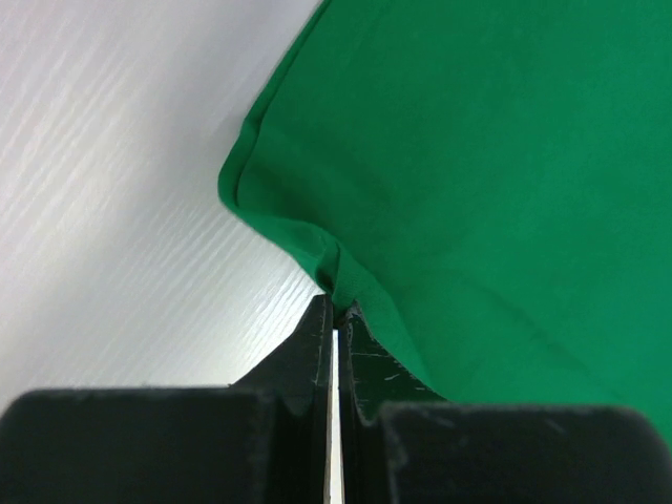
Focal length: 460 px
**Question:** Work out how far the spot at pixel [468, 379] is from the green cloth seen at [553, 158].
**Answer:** Straight line: 12.7 centimetres.

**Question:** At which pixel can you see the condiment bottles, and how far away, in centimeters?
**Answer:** I'd need a view that shows the condiment bottles, and this one doesn't.

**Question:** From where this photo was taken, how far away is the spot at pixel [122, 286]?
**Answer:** The camera is 19.5 centimetres from the spot at pixel [122, 286].

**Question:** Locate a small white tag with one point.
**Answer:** I can't find the small white tag in this picture.

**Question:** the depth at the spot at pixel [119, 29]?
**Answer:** Its depth is about 16.4 centimetres.

